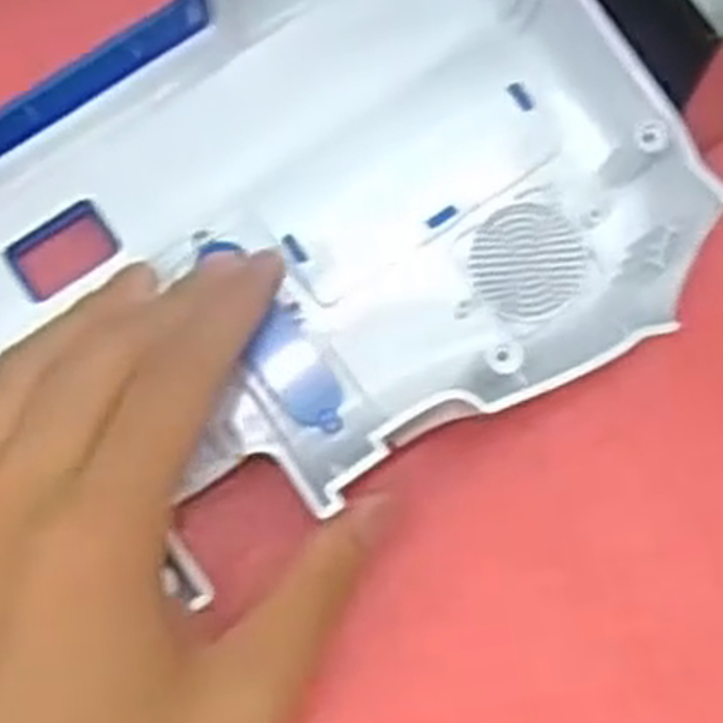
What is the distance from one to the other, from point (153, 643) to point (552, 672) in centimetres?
10.7

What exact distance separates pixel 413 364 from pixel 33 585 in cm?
11.9

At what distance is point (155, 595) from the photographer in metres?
0.27

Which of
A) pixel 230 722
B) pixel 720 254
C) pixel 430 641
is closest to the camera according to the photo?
pixel 230 722

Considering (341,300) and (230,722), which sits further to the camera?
(341,300)

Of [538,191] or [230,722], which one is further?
[538,191]

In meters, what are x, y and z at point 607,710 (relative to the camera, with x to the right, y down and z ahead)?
(0.061, 0.086, 0.318)

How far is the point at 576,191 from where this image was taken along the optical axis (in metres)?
0.34

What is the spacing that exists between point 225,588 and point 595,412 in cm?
10.7

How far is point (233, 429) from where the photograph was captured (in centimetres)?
32.1

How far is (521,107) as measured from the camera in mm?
340

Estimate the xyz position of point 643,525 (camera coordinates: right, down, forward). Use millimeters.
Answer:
(74, 43, 334)

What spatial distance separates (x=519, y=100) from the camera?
0.34m

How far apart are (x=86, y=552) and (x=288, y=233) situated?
0.354ft

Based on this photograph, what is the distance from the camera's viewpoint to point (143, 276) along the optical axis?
32.9cm

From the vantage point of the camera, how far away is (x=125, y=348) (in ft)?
0.94

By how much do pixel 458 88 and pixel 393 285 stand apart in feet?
0.19

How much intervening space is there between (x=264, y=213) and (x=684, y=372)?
0.12 m

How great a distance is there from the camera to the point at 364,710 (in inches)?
12.42

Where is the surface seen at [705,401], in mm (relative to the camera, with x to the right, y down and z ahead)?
(94, 11, 346)

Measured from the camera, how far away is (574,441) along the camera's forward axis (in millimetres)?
336

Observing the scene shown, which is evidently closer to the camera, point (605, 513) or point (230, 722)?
point (230, 722)

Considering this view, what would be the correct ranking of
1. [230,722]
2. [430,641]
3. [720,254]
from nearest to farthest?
[230,722]
[430,641]
[720,254]
